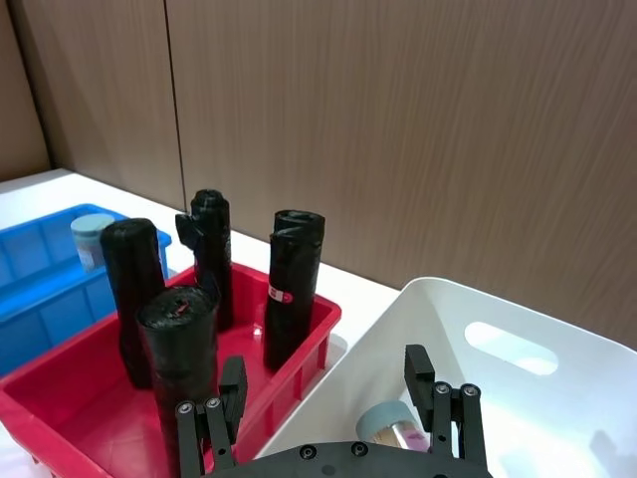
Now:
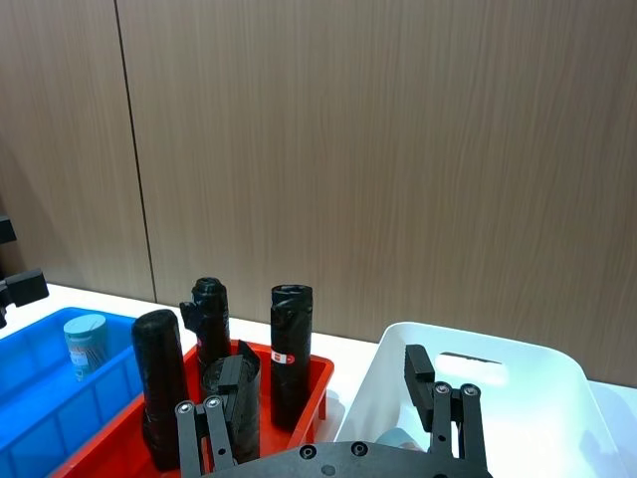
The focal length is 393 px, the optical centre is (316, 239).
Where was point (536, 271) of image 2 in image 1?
[633, 240]
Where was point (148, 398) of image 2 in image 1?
[120, 314]
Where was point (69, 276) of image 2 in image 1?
[108, 172]
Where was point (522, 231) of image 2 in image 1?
[626, 184]
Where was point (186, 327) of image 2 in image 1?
[182, 242]
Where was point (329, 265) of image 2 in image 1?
[366, 194]
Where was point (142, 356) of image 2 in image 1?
[110, 267]
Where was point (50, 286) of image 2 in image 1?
[88, 181]
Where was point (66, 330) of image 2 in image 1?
[72, 226]
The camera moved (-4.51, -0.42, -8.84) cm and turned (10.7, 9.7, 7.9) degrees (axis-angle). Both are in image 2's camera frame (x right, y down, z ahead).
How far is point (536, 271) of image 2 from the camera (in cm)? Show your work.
In image 1: (633, 240)
Lens distortion: small
Corrected for the turn = (633, 240) rotated by (-10.7, -9.7, -7.9) degrees = (540, 275)
Parallax in x = 540 − 536 = 4 px, too small to triangulate
Depth by eye ≈ 52.2 cm
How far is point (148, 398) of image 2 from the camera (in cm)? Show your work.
In image 1: (120, 314)
Lens distortion: small
Corrected for the turn = (120, 314) rotated by (-10.7, -9.7, -7.9) degrees = (32, 444)
Parallax in x = 32 − 148 = -116 px
Pixels from centre = 32 − 316 = -284 px
Depth = (focal length × move right − pixels from centre × move ahead) / parallax = (393 × (-4.51) − (-284) × (-8.84)) / (-116) = (-1772.43 − 2510.56) / (-116) = -4282.99 / (-116) = 36.9 cm
